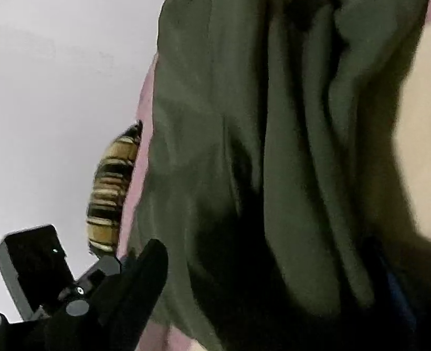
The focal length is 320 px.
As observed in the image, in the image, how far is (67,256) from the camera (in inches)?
48.36

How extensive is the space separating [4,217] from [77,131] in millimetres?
490

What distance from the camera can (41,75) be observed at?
4.113 feet

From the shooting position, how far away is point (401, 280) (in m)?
0.08

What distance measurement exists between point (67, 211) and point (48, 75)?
1.957 feet

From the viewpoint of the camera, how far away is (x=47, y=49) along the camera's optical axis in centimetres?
127.2

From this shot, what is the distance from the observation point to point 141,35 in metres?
1.18

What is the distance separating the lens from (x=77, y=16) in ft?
3.59

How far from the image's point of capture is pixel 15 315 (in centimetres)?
107.8

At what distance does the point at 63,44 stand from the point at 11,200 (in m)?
0.72

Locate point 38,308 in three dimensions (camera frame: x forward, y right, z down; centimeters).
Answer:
(32.0, -21.6, 15.6)

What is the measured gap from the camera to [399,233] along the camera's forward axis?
95 mm

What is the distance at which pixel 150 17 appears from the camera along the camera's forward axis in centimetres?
107.1

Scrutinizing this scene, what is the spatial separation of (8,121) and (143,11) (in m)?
0.74

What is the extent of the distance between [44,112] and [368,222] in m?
1.43

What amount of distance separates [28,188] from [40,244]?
1.00 m

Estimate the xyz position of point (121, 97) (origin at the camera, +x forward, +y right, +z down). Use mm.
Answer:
(1417, -442, -346)

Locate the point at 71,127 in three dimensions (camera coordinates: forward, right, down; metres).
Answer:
(1.301, -0.635, -0.200)
